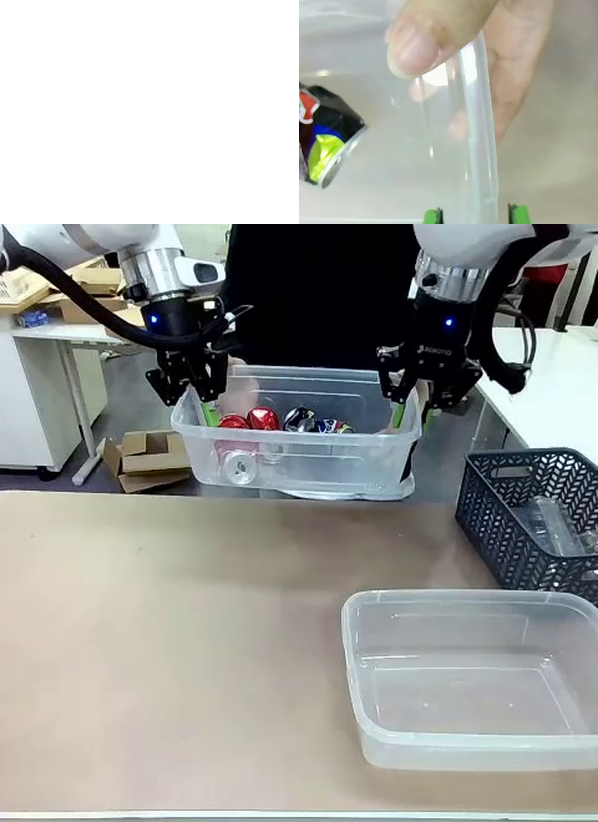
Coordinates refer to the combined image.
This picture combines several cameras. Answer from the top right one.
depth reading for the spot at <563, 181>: 39 cm.
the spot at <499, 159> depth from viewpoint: 39 cm.
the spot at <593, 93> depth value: 36 cm.
